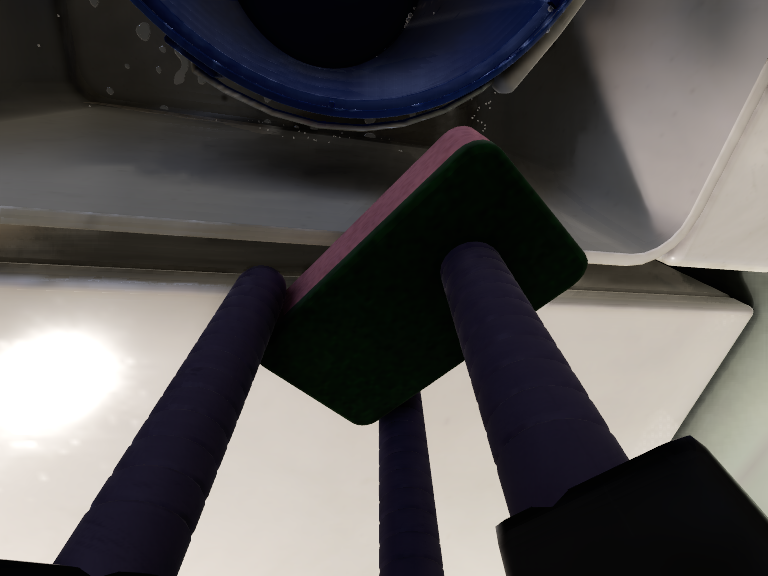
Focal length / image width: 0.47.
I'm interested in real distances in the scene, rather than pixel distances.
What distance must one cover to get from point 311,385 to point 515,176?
3.48 inches

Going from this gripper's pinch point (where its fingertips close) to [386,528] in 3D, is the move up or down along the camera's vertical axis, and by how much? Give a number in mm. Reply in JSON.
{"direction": "down", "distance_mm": 61}

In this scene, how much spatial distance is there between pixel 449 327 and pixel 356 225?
44 mm

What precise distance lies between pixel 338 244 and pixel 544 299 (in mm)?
66

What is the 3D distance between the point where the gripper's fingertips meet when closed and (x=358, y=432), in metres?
0.158

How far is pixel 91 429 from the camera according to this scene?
0.732 feet

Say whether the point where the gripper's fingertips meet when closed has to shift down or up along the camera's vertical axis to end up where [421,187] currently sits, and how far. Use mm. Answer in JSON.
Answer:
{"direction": "up", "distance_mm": 30}

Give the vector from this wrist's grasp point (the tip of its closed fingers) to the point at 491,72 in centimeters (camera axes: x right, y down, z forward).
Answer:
(6.3, -12.3, 6.5)

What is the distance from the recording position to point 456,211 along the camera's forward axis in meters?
0.094

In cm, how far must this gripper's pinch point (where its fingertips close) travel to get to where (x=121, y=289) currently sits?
13.7

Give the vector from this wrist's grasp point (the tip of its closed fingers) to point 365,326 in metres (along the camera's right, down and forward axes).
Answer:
(-0.001, 0.007, -0.028)

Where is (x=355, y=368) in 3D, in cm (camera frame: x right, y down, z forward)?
(-0.9, 2.6, 12.1)

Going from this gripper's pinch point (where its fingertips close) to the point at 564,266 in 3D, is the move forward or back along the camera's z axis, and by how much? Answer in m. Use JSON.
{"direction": "back", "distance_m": 0.038}

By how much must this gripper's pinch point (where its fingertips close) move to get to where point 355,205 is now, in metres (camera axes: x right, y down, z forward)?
(-0.013, -0.054, 0.086)

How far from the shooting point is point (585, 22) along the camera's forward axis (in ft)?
0.973

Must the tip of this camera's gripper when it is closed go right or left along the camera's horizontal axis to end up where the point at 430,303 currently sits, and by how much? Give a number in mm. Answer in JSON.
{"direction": "right", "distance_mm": 18}

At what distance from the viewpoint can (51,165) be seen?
20.7cm

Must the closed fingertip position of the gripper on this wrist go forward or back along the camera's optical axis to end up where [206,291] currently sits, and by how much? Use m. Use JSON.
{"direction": "forward", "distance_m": 0.057}

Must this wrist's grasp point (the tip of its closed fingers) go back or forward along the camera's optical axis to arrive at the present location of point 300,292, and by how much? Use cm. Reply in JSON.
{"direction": "back", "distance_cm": 2.1}

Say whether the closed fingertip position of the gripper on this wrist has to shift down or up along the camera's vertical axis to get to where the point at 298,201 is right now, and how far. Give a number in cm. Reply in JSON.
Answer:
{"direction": "up", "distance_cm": 5.5}
